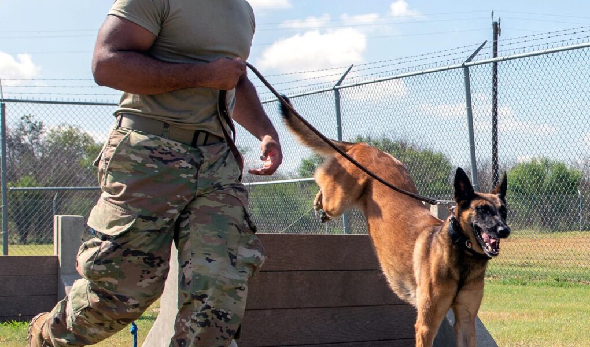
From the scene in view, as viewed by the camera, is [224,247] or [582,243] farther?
[582,243]

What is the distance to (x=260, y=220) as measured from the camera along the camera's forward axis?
32.9 ft

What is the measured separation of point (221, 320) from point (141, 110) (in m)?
0.87

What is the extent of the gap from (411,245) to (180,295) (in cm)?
242

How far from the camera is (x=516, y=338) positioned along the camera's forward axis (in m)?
5.05

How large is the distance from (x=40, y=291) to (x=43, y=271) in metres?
0.19

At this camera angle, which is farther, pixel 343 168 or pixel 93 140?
pixel 93 140

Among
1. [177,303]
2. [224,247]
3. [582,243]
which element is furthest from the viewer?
[582,243]

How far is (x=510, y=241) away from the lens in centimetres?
775

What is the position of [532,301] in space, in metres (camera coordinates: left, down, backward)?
(-2.70, 1.45, -7.07)

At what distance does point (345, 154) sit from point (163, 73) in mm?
1478

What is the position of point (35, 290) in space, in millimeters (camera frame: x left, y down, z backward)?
(2482, 1115, -5945)

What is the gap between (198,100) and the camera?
2.49 meters

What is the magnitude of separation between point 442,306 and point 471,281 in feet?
0.83

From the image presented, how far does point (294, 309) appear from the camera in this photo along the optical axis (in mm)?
3924

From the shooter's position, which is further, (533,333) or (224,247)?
(533,333)

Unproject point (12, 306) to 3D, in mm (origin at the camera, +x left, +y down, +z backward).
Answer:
(2672, 1261, -5875)

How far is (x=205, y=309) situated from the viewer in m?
2.23

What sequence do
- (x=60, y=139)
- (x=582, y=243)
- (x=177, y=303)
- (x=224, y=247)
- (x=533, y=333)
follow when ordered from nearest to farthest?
1. (x=224, y=247)
2. (x=177, y=303)
3. (x=533, y=333)
4. (x=582, y=243)
5. (x=60, y=139)

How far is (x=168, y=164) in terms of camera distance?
2.36 metres

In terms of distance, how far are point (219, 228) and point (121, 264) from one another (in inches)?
15.2

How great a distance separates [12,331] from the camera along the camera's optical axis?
529 centimetres

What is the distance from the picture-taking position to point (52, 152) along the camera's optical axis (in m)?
10.1
